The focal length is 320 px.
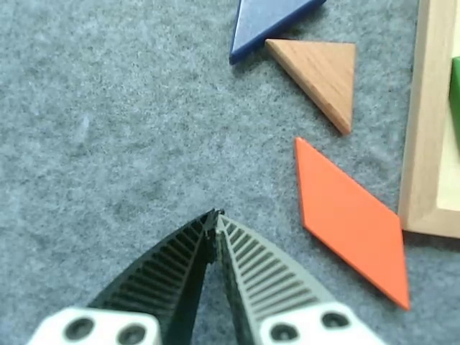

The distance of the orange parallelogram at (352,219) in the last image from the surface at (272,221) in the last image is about 1.2 inches.
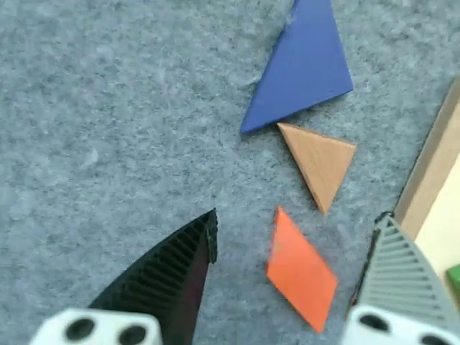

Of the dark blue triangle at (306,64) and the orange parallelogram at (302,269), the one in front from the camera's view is the dark blue triangle.
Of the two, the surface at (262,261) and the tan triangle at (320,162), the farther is the surface at (262,261).
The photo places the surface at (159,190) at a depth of 5.9 inches.
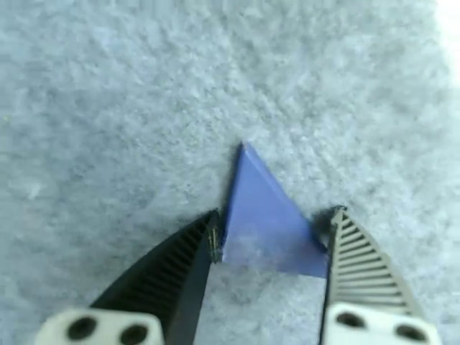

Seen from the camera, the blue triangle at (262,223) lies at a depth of 4.3 inches.
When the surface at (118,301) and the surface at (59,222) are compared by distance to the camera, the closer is the surface at (118,301).
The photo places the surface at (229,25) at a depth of 3.5 inches.
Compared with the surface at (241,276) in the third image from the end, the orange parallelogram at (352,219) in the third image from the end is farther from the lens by 1.1 inches.
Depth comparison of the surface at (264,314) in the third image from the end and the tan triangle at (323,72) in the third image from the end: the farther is the tan triangle at (323,72) in the third image from the end.
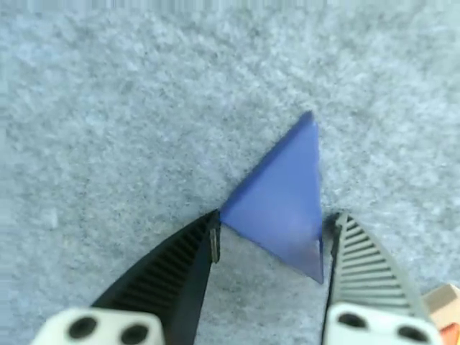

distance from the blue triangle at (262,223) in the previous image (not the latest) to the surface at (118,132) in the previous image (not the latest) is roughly 2.2 inches
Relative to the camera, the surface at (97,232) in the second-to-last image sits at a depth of 4.8 inches.
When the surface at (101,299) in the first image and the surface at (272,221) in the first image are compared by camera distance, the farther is the surface at (272,221) in the first image.
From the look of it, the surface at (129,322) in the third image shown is 2.9 inches from the camera.
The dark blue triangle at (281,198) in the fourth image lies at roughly 4.1 inches from the camera.
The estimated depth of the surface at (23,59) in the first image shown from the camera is 5.5 inches.
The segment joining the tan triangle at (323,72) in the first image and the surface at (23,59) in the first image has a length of 4.9 inches.
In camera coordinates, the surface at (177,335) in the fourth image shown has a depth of 3.2 inches.
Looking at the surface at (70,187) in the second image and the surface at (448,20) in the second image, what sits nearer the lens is the surface at (448,20) in the second image.
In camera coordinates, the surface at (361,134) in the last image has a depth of 3.8 inches.
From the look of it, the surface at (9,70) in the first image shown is 5.5 inches from the camera.
